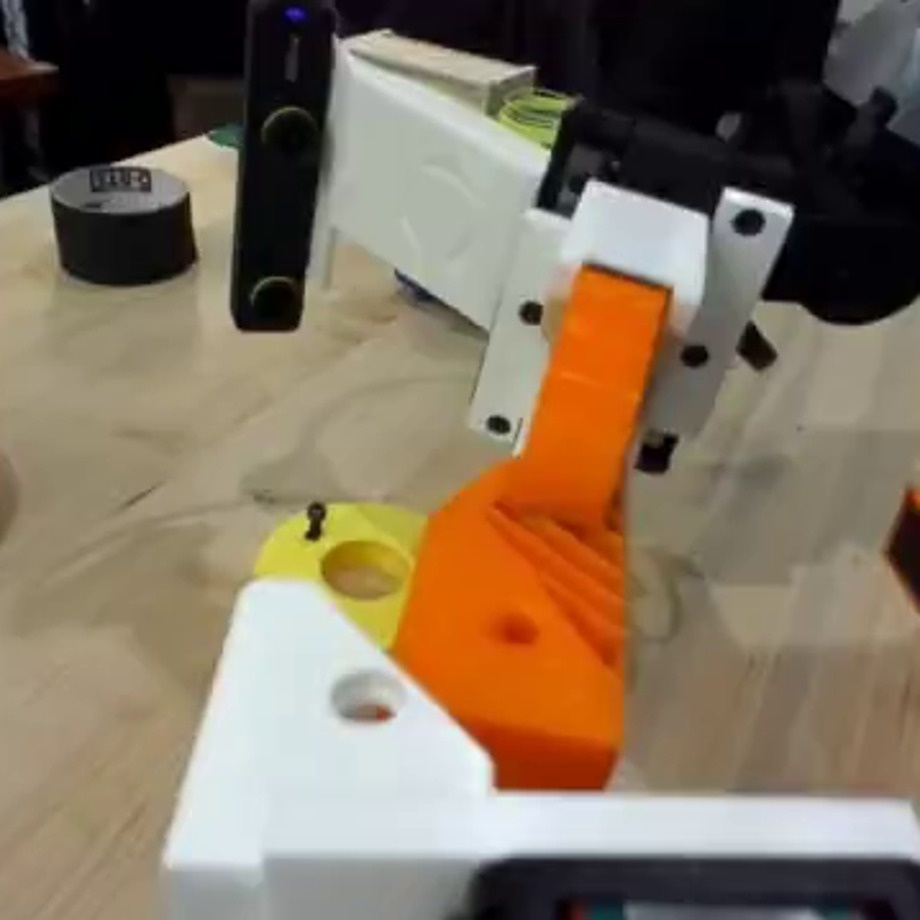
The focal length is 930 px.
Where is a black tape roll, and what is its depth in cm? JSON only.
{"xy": [124, 226], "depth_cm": 57.4}
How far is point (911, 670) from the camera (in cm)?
40.0
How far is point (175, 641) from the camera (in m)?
0.366
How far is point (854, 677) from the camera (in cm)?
39.3
